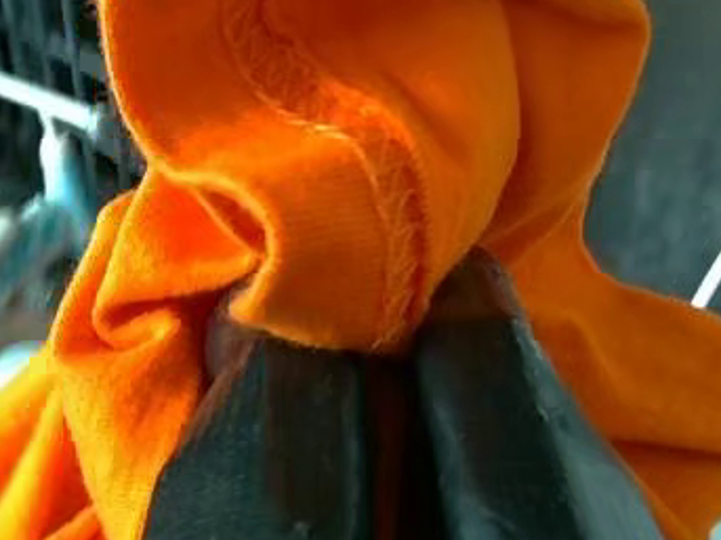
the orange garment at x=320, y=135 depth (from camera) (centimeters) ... 7
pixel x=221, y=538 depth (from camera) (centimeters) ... 6
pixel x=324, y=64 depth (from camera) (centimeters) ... 7
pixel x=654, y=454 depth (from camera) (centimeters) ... 12
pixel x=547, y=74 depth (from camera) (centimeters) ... 9
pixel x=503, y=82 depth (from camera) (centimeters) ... 8
